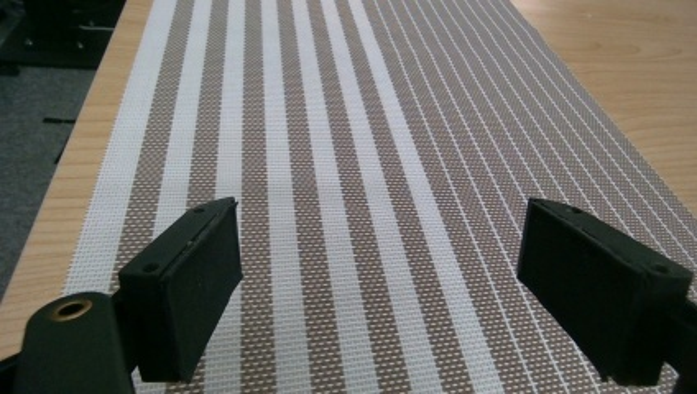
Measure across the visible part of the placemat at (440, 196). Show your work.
Real span ~ 30.2 cm
Opposite edges: (94, 196), (673, 196)
Span in pixels = 673 - 94 = 579 px
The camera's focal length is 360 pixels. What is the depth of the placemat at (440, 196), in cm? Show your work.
Depth = focal length * real span / span in pixels = 360 * 30.2 / 579 = 18.8 cm
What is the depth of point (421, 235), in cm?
16.2
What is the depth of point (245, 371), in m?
0.118
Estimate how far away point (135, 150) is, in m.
0.164
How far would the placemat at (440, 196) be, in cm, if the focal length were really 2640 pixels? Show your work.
Depth = focal length * real span / span in pixels = 2640 * 30.2 / 579 = 137.7 cm
